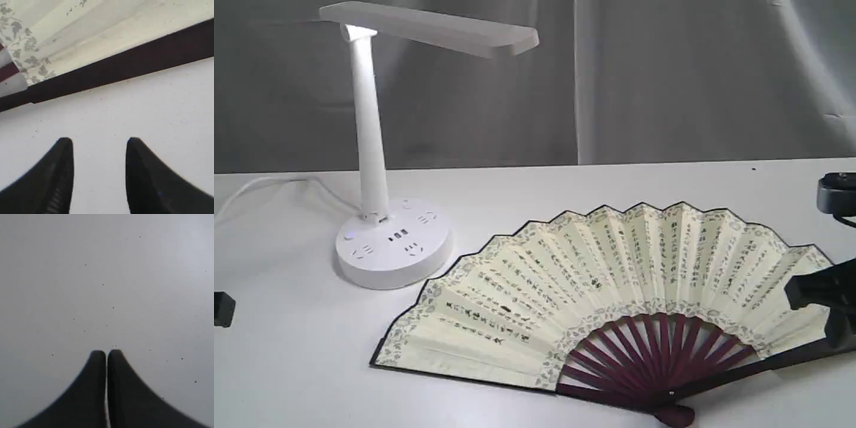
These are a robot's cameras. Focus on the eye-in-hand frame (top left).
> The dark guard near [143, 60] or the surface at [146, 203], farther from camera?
dark guard near [143, 60]
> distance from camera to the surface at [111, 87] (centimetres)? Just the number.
20
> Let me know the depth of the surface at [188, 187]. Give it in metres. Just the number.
0.08
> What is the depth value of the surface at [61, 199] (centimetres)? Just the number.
9
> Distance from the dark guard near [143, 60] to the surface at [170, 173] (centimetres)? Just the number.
11
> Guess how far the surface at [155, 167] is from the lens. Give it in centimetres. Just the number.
9
